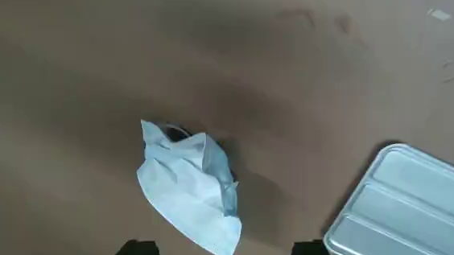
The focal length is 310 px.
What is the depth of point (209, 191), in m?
0.327
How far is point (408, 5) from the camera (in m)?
0.253
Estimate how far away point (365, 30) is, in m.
0.269
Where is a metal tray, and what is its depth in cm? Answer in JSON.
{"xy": [421, 224], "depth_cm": 32.4}
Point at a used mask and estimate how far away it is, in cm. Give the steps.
Pixel: (191, 187)
Endpoints: (142, 132), (241, 231)
Apparent span = sqrt((241 - 142)**2 + (231 - 132)**2) = 140 px
Real span ~ 16.1 cm
Distance = focal length * real span / apparent span = 310 * 16.1 / 140 = 35.6 cm
